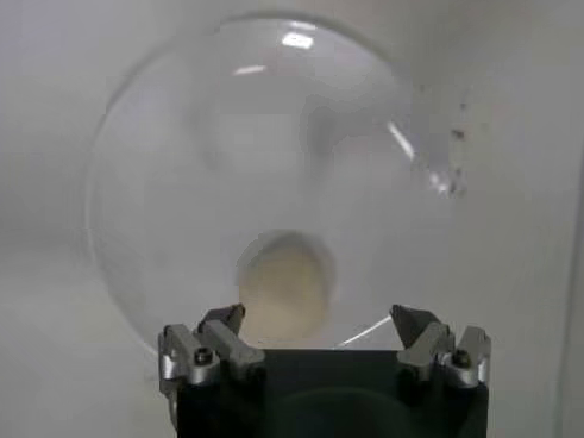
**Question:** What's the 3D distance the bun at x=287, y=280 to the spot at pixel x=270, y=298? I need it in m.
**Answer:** 0.022 metres

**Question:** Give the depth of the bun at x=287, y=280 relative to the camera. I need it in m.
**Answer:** 0.355 metres

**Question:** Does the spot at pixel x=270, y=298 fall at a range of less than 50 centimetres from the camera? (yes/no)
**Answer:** yes

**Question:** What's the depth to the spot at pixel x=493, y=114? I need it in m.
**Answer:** 0.388 metres

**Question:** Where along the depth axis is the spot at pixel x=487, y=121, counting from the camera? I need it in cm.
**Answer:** 38.7 centimetres

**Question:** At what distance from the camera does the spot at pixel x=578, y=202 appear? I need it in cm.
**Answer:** 40.3 centimetres

